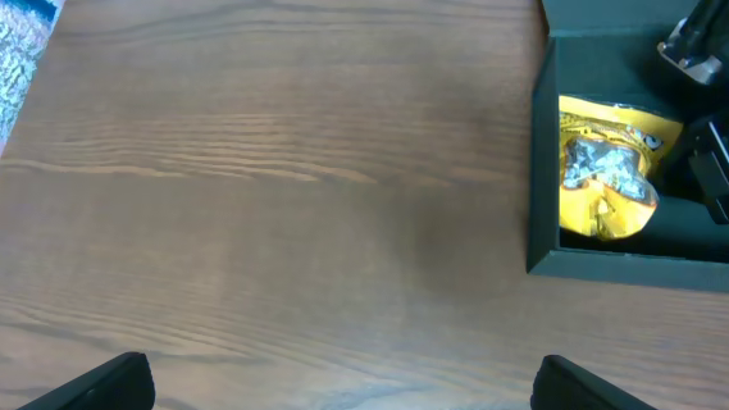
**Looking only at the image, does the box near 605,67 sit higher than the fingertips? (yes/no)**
Yes.

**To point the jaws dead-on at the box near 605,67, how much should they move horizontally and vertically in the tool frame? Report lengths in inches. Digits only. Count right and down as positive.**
8.8, -1.7

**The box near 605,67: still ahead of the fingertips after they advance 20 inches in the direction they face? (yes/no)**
No.

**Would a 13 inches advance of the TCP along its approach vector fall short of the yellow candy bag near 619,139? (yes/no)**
No.

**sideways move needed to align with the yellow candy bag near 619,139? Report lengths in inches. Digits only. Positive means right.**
8.8

